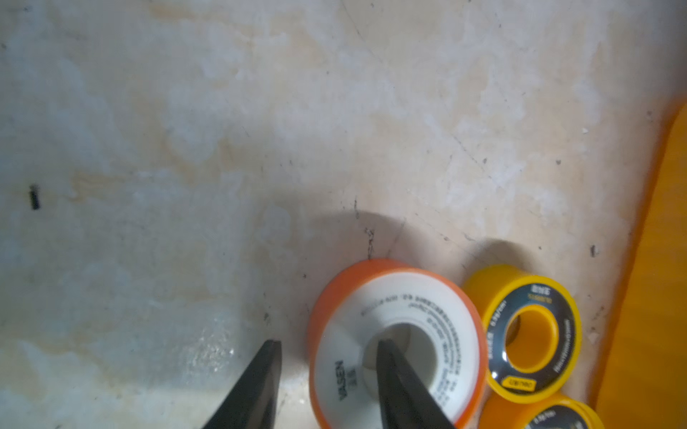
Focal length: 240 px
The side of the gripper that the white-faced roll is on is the right.
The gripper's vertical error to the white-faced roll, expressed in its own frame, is 0.02 metres up.
